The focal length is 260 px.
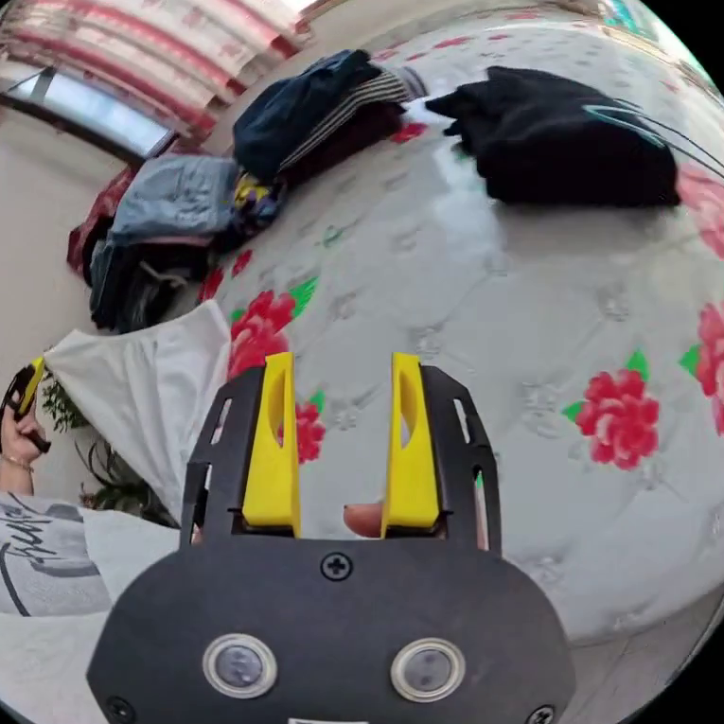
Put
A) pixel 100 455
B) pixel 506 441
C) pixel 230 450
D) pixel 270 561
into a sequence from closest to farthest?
pixel 270 561
pixel 230 450
pixel 506 441
pixel 100 455

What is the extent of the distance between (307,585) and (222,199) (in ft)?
2.60

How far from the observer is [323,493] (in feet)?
0.89

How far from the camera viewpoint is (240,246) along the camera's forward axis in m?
0.63

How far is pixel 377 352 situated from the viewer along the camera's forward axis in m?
0.30

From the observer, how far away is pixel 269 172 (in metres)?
0.46

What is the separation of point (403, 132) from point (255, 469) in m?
0.62

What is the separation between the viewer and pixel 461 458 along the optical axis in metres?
0.07

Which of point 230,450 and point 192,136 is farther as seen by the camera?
point 192,136

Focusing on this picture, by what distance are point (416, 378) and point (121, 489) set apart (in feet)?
6.09

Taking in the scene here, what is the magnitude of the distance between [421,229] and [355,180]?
0.758 feet

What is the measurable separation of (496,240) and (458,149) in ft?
0.70

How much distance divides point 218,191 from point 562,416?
0.83 metres

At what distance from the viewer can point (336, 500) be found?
26.3 centimetres

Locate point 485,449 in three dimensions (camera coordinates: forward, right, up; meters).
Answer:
(0.078, 0.040, -0.027)

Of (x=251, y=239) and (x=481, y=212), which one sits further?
(x=251, y=239)

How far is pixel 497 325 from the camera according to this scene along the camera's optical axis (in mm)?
238

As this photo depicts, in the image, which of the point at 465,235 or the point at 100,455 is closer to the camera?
the point at 465,235

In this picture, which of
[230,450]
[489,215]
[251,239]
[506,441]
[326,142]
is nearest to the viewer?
[230,450]

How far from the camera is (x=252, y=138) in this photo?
0.41 meters

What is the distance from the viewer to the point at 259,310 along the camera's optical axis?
1.512 feet

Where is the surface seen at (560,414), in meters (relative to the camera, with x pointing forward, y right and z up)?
(0.187, 0.167, -0.042)

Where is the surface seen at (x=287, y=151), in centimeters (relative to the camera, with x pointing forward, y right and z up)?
(42.2, -13.8, 42.6)
